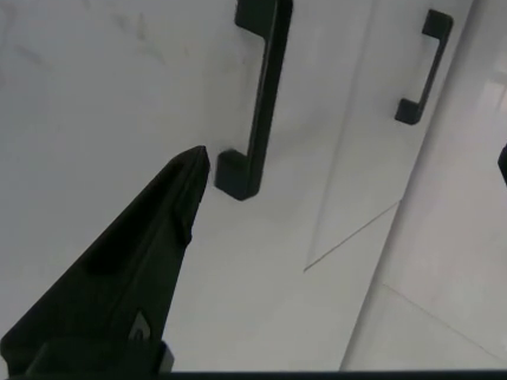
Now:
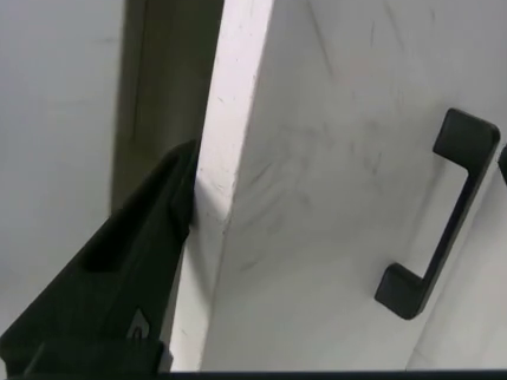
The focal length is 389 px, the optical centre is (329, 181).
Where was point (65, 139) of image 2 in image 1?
out of view
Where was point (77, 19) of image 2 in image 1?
out of view
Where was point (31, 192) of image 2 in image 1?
out of view
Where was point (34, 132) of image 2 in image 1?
out of view
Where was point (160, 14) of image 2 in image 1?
out of view
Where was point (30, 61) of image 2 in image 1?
out of view
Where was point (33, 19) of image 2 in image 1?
out of view
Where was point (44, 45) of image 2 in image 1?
out of view
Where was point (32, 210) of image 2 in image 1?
out of view
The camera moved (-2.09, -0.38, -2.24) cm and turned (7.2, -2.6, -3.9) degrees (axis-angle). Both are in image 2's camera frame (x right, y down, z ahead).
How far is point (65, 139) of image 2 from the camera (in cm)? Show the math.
Same point in image 1: out of view, so can't triangulate
Depth ≈ 13.6 cm
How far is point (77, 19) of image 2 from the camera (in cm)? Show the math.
Same point in image 1: out of view, so can't triangulate
Depth ≈ 12.3 cm
